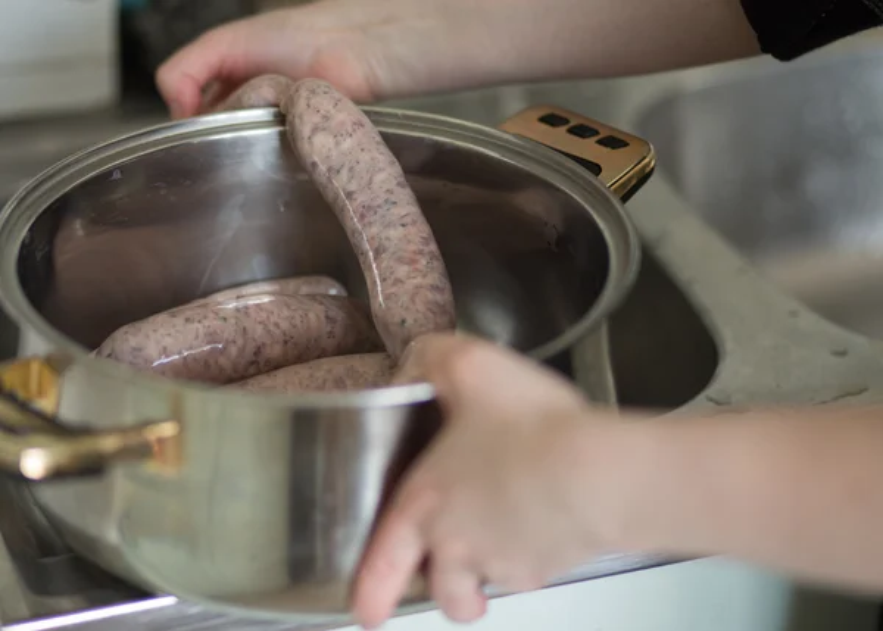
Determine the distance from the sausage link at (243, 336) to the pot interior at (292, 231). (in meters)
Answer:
Straight line: 0.074 m.
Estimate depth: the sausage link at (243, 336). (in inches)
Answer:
Looks like 27.2 in.
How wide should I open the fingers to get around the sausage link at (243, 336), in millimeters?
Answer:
About 31 mm.
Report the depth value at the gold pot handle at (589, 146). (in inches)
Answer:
The gold pot handle at (589, 146) sits about 28.8 in away.
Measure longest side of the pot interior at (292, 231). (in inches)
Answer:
Best guess, 9.5 in.
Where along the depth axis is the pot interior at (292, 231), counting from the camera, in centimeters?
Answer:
Roughly 74.9 cm.
